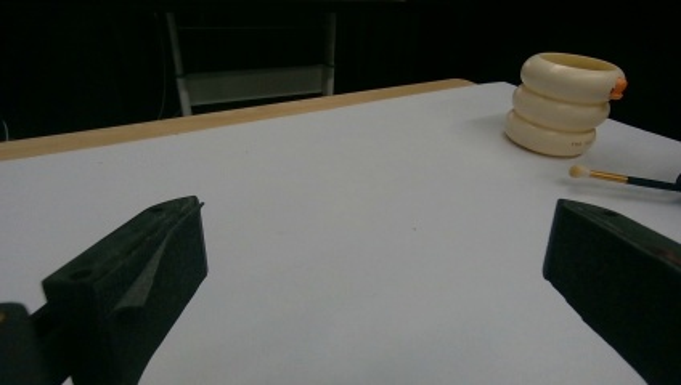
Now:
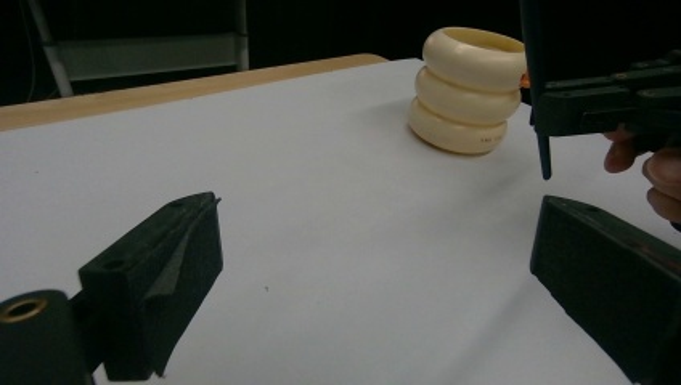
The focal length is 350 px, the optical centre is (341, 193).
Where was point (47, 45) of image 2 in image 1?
[179, 77]
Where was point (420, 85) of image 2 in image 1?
[516, 99]
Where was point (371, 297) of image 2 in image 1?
[489, 243]
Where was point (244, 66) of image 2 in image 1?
[329, 93]
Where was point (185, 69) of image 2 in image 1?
[279, 96]
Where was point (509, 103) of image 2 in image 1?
[599, 113]
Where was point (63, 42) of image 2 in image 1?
[190, 74]
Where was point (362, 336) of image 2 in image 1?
[485, 263]
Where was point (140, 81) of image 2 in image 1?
[242, 105]
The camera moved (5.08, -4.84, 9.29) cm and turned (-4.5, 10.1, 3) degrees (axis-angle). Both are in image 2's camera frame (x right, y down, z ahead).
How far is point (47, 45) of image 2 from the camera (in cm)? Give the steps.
Match in image 1: (179, 77)
Lens distortion: small
Corrected for the turn = (179, 77) rotated by (4.5, -10.1, -3) degrees = (82, 42)
Parallax in x = 82 - 47 = 35 px
Pixels from centre = 82 - 341 = -259 px
Depth = (focal length * move right - pixels from centre * move ahead) / parallax = (350 * 5.08 - (-259) * 9.29) / 35 = (1778 - (-2406.11)) / 35 = 4184.11 / 35 = 119.5 cm
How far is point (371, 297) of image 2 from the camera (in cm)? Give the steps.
Match in image 1: (489, 243)
Lens distortion: small
Corrected for the turn = (489, 243) rotated by (4.5, -10.1, -3) degrees = (421, 207)
Parallax in y = 207 - 297 = -90 px
Pixels from centre = 207 - 193 = 14 px
Depth = (focal length * move down - pixels from centre * move ahead) / parallax = (350 * (-4.84) - 14 * 9.29) / (-90) = (-1694 - 130.06) / (-90) = -1824.06 / (-90) = 20.3 cm
